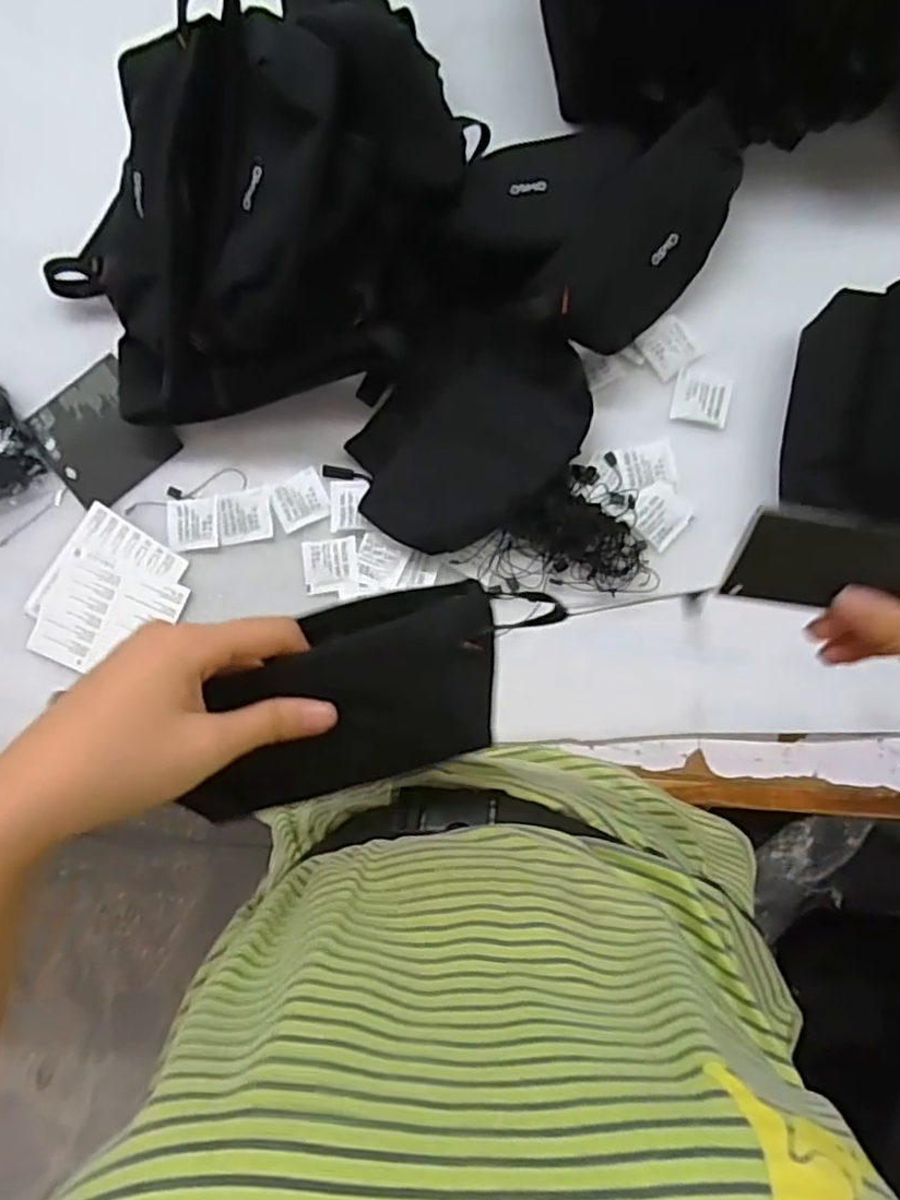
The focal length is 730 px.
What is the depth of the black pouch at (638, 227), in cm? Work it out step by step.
Edge pixels: (732, 126), (566, 337)
True size ≈ 19.1 cm
Apparent size = √((732 − 566)² + (337 − 126)²) = 268 px
Distance = focal length × true size ÷ apparent size = 730 × 19.1 ÷ 268 = 52.0 cm
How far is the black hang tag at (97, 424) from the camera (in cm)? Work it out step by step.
Edge pixels: (64, 387), (142, 482)
True size ≈ 9.5 cm
Apparent size = √((142 − 64)² + (482 − 387)²) = 123 px
Distance = focal length × true size ÷ apparent size = 730 × 9.5 ÷ 123 = 56.4 cm
